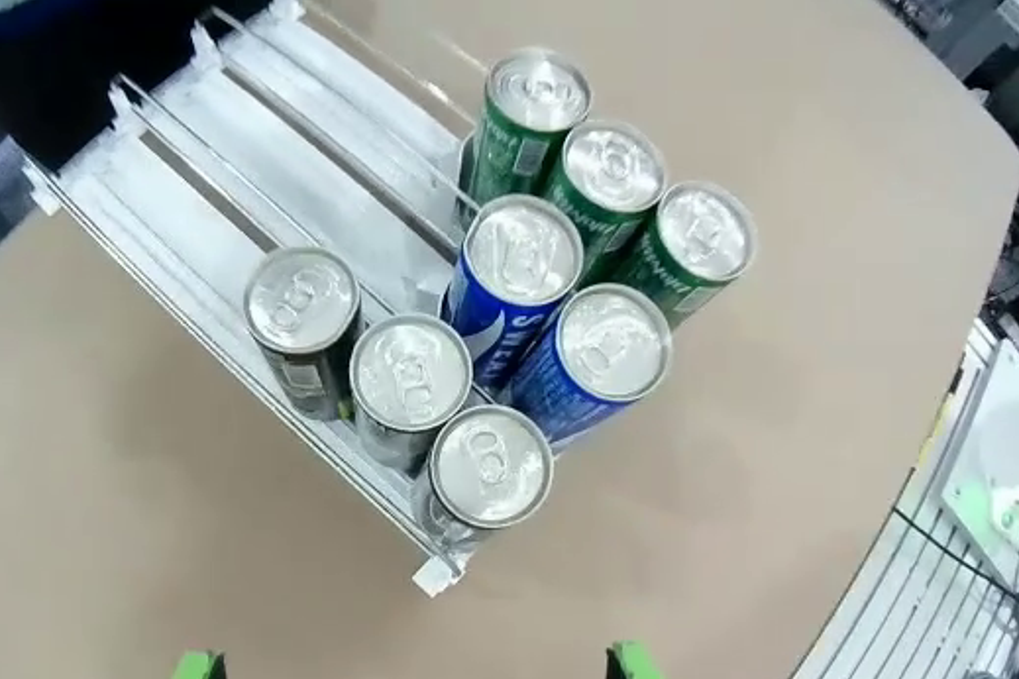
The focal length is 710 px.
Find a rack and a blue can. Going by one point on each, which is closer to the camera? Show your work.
Rack: pixel (279, 142), depth ~ 44.2 cm
Blue can: pixel (605, 352), depth ~ 28.9 cm
Depths: 28.9 < 44.2
Answer: blue can
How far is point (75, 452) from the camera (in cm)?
40.1
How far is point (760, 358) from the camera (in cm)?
44.9
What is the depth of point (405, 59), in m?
0.465
